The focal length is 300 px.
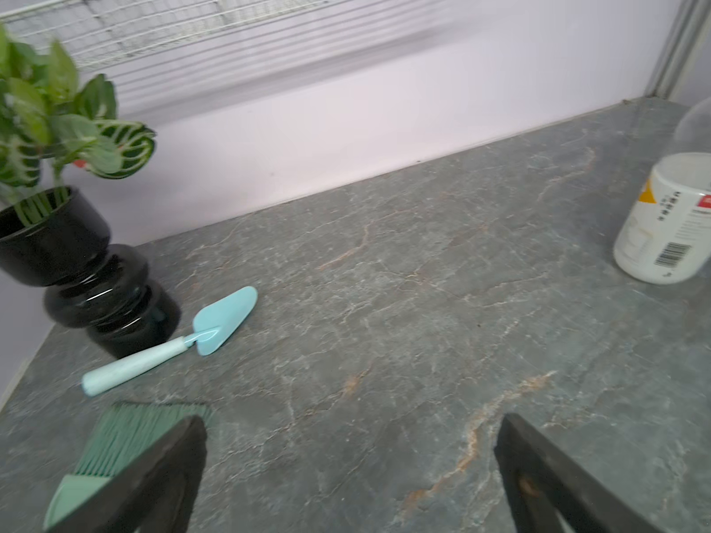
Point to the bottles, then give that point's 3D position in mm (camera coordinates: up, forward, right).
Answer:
(689, 221), at (37, 272, 290)

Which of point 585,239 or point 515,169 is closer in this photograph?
point 585,239

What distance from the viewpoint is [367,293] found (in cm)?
37.3

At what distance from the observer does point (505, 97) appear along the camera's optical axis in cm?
57.5

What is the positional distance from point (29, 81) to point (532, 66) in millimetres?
700

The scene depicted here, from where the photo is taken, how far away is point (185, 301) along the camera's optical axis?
16.48 inches

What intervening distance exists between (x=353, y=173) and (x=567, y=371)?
0.457 m

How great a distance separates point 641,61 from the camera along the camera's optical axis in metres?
0.593

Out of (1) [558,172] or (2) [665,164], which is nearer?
(2) [665,164]

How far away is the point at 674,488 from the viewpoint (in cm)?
21.3

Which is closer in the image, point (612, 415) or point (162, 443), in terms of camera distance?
point (162, 443)

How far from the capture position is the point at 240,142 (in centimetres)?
51.7

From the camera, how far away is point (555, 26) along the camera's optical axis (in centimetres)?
52.3

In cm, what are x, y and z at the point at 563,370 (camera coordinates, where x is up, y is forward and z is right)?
(-8.6, 27.6, 18.5)

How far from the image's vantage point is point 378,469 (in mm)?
246

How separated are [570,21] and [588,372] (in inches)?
22.36

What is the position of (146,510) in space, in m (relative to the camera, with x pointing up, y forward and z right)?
(-0.050, 0.064, -0.046)

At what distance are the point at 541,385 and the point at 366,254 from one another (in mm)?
238
